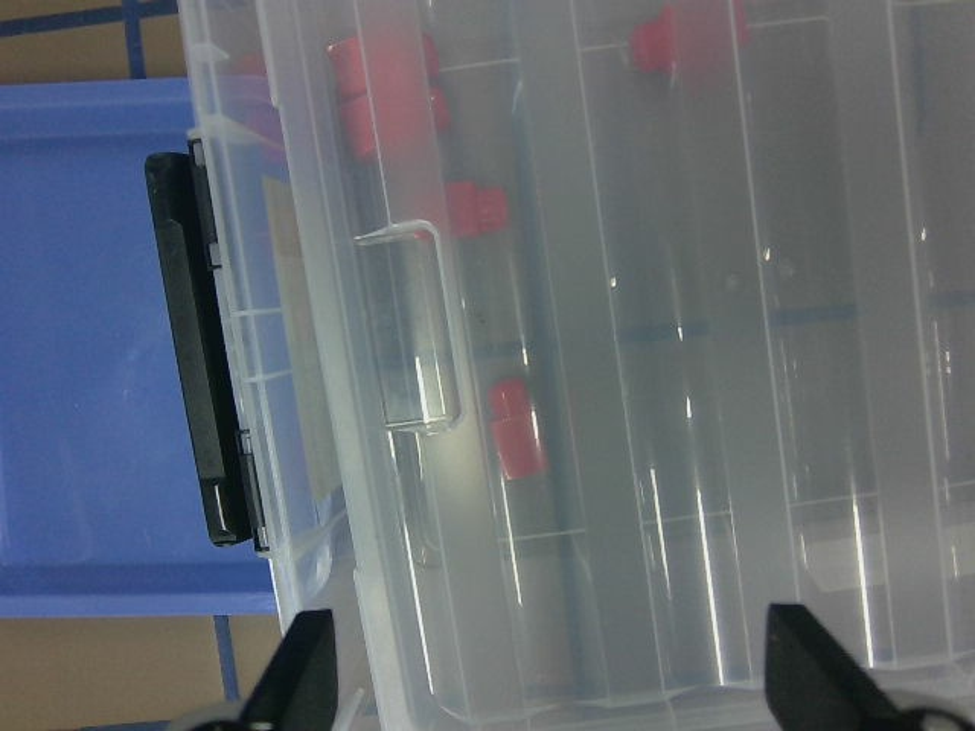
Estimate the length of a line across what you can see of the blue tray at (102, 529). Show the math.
Physical size ~ 33.7 cm
Opposite edges: (129, 81), (137, 614)
Size in pixels = sqrt((137 - 129)**2 + (614 - 81)**2) = 533 px
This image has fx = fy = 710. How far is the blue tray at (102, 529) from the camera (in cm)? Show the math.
Distance from the camera = focal length * physical size / size in pixels = 710 * 33.7 / 533 = 44.9 cm
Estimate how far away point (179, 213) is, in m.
0.307
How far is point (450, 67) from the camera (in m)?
0.436
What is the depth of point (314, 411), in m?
0.338
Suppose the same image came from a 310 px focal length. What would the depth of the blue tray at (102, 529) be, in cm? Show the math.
Distance from the camera = focal length * physical size / size in pixels = 310 * 33.7 / 533 = 19.6 cm
